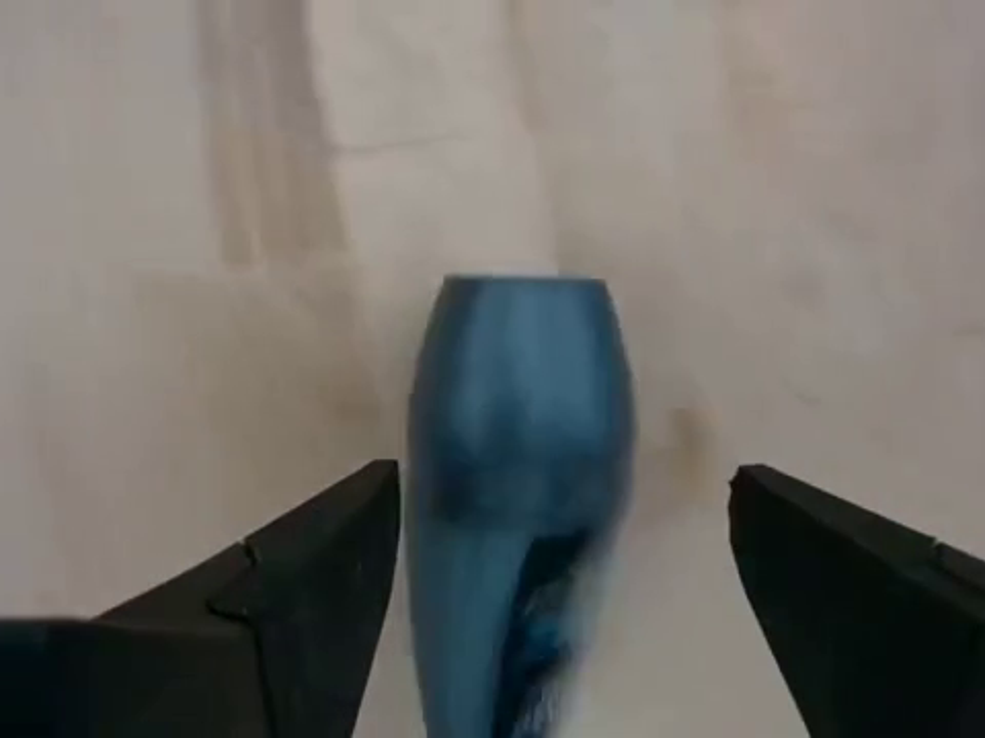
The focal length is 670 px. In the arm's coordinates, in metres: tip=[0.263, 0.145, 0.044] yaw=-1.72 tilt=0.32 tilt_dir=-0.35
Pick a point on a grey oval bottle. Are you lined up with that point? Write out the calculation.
Grey oval bottle: pixel (520, 462)
Spot straight below the gripper: (558, 484)
Error right in the picture ≈ -0.006 m
Error up in the picture ≈ 0.004 m
Picture right, in the arm's axes = (cos(yaw), sin(yaw)) = (cos(-1.72), sin(-1.72)) = (-0.149, -0.989)
Picture up, in the arm's axes = (-sin(yaw), cos(yaw)) = (0.989, -0.149)
Move = error right × picture right + error up × picture up = -0.006 × (-0.149, -0.989) + 0.004 × (0.989, -0.149) = (0.005, 0.005) m
Goal = tip + move = (0.263, 0.145) + (0.005, 0.005) = (0.268, 0.150) m
Distance to move = √(0.005² + 0.005²) = 0.007 m
Lined up (within 0.02 m)? 0.007 < 0.02, so yes
